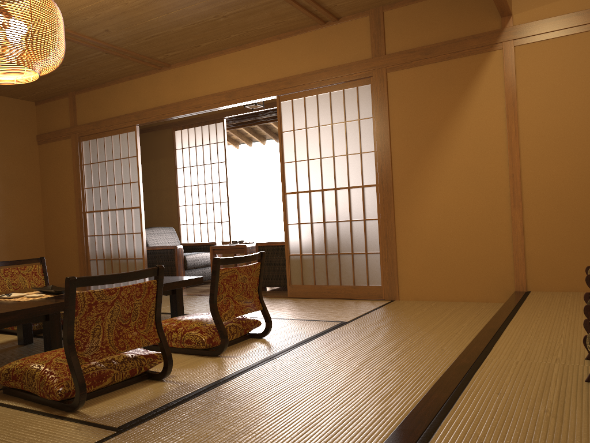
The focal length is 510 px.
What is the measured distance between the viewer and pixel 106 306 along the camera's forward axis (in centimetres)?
215

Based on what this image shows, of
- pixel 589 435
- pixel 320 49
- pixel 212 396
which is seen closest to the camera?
pixel 589 435

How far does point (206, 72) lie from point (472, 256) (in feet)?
10.6

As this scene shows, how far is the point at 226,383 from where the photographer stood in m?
2.31

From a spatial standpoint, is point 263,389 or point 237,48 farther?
point 237,48

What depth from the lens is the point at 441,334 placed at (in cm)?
301

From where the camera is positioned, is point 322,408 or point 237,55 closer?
point 322,408

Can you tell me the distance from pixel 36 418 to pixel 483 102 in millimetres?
3602

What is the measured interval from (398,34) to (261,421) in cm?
351

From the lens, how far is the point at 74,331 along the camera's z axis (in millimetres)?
2052

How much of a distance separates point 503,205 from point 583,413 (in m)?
2.63

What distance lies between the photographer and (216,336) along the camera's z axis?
2889 millimetres

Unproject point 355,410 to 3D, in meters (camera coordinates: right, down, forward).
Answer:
(0.22, 0.66, 1.89)

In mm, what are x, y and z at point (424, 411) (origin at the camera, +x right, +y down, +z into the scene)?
(405, 562, 1598)

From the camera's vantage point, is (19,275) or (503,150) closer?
(503,150)

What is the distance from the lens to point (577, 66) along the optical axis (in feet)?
12.0

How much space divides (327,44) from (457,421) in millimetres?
3831

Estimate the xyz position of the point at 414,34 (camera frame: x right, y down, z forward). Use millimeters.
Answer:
(985, -1620, 4210)

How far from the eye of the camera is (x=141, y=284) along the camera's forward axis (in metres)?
2.29

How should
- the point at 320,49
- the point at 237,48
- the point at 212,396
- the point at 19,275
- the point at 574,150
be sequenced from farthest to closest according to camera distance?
the point at 237,48 → the point at 320,49 → the point at 19,275 → the point at 574,150 → the point at 212,396

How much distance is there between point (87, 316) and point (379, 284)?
517 centimetres

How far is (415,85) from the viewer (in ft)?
13.9

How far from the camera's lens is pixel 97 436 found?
5.86 feet
